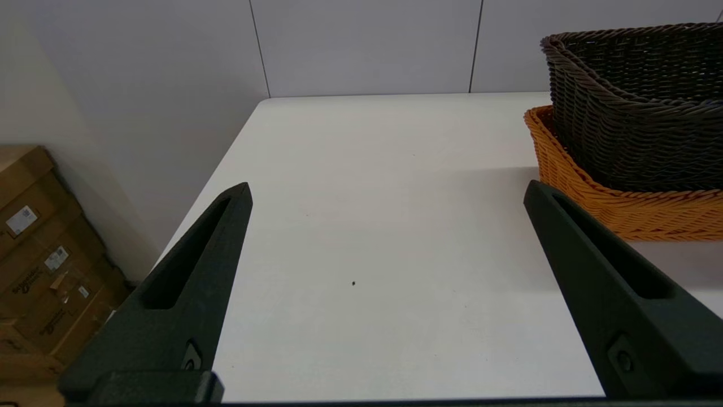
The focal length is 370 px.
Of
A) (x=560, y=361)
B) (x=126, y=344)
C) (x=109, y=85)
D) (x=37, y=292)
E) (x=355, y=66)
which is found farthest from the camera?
(x=37, y=292)

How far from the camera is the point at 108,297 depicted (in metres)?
1.230

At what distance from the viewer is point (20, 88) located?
2.729ft

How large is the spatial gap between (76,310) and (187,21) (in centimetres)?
96.8

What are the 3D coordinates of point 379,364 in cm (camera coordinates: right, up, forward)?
(1.0, -12.8, 29.9)

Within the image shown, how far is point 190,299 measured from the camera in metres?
0.075

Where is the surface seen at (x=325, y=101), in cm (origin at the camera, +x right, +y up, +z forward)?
(-8.3, 21.0, 71.6)

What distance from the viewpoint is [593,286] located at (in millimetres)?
85

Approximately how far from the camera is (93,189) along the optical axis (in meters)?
1.027

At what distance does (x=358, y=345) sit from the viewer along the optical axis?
312 millimetres

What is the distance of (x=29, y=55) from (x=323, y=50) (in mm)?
647

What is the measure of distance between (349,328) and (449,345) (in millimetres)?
89

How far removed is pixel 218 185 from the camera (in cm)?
50.8

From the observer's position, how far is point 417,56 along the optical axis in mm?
684

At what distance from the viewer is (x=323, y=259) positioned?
0.392 meters

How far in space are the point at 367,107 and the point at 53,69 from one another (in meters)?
0.658

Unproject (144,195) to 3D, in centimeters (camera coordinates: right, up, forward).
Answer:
(-59.6, 3.5, 96.9)

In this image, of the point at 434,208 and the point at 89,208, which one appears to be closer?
the point at 434,208

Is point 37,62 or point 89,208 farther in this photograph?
point 89,208

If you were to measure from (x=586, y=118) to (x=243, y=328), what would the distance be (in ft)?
1.192

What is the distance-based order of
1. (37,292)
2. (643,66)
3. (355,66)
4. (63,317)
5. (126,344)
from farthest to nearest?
(63,317) > (37,292) > (355,66) > (643,66) > (126,344)

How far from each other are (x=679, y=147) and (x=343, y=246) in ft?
1.042

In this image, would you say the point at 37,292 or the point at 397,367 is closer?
the point at 397,367
